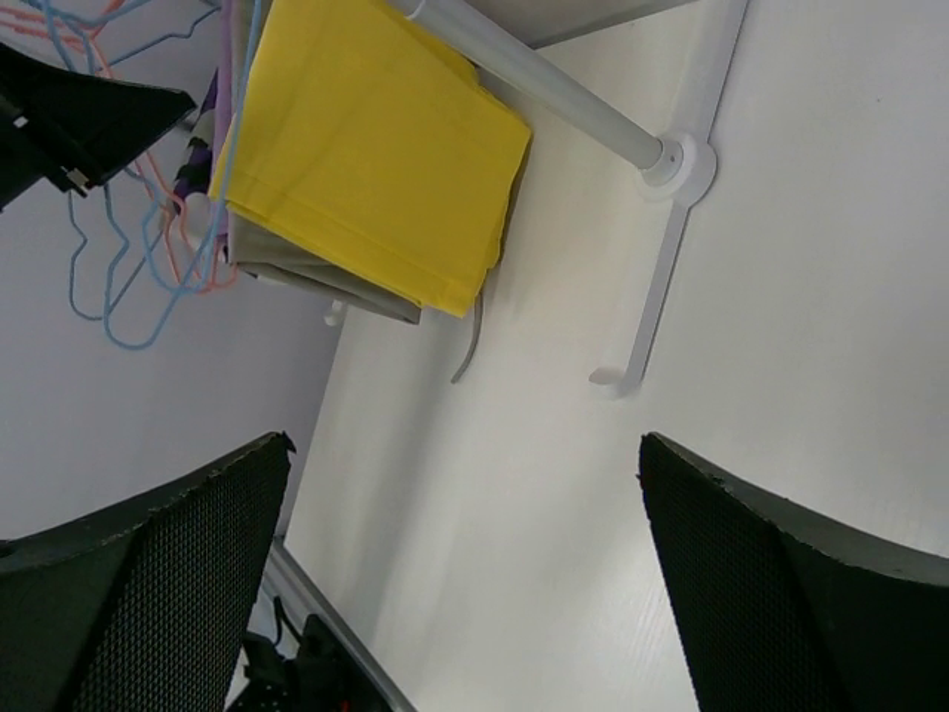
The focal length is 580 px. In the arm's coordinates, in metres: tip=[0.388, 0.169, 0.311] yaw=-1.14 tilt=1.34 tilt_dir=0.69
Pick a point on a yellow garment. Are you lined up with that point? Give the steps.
Yellow garment: at (377, 156)
Where the gripper would land, going straight down: (836, 514)
Error right in the picture ≈ -0.253 m
Error up in the picture ≈ 0.310 m
Picture right, in the arm's axes = (cos(yaw), sin(yaw)) = (cos(-1.14), sin(-1.14)) = (0.418, -0.909)
Picture up, in the arm's axes = (-sin(yaw), cos(yaw)) = (0.909, 0.418)
Move = error right × picture right + error up × picture up = -0.253 × (0.418, -0.909) + 0.310 × (0.909, 0.418) = (0.176, 0.360) m
New position = tip + move = (0.388, 0.169) + (0.176, 0.360) = (0.564, 0.529) m
Length of the move = √(0.176² + 0.360²) = 0.401 m
Lined up (within 0.02 m)? 0.401 ≥ 0.02, so no
